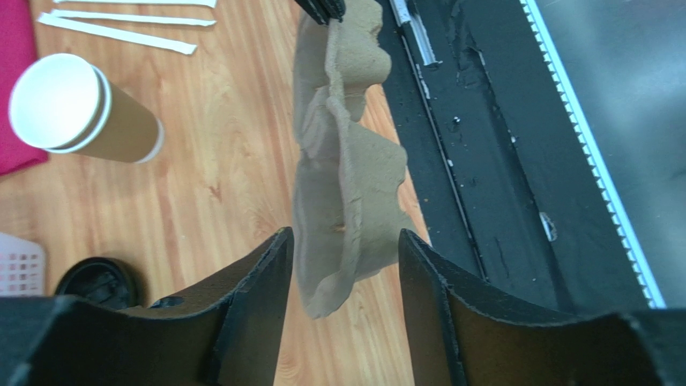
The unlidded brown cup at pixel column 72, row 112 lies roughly 297mm from the fingertips.
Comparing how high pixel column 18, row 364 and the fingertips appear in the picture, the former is lower.
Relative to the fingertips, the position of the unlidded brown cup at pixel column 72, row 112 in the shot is higher.
